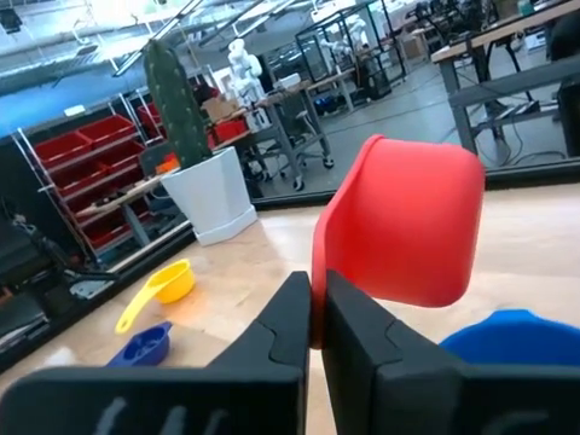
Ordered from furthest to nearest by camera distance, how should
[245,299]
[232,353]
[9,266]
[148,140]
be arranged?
[148,140]
[9,266]
[245,299]
[232,353]

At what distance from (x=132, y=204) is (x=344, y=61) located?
3.50 metres

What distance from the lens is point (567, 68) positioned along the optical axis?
2.01m

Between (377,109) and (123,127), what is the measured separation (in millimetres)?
3288

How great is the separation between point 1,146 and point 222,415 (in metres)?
4.19

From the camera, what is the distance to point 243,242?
0.63m

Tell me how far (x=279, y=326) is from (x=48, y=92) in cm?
492.9

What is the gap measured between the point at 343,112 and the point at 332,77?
0.60 m

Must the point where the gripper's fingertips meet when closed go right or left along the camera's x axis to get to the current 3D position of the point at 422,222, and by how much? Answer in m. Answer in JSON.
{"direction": "right", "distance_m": 0.044}

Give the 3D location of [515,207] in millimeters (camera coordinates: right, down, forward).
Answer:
(226, -10, 403)

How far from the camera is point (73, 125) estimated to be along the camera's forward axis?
378.0cm

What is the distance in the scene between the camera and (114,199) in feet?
10.34

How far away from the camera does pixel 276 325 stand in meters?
0.07

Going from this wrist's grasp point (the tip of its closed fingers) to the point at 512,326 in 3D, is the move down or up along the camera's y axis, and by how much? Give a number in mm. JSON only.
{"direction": "down", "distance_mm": 34}

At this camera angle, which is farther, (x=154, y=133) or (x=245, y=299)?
(x=154, y=133)

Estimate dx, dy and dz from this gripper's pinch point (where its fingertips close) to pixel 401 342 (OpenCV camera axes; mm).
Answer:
(14, 2, -43)

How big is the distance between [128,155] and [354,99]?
3.25 meters

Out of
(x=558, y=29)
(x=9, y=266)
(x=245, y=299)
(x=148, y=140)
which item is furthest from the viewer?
(x=148, y=140)

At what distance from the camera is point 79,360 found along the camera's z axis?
471 mm

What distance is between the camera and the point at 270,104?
11.935 feet

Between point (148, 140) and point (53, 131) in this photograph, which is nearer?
point (53, 131)

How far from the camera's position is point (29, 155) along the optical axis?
339.1cm

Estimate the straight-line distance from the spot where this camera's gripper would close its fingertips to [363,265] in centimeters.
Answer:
5.0

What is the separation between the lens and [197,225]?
0.68 meters

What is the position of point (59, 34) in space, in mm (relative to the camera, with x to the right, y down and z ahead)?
(-2451, -1950, 4013)

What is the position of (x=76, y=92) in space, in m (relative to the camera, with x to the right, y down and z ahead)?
(-2.366, -1.388, 4.199)

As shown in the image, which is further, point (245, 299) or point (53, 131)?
point (53, 131)
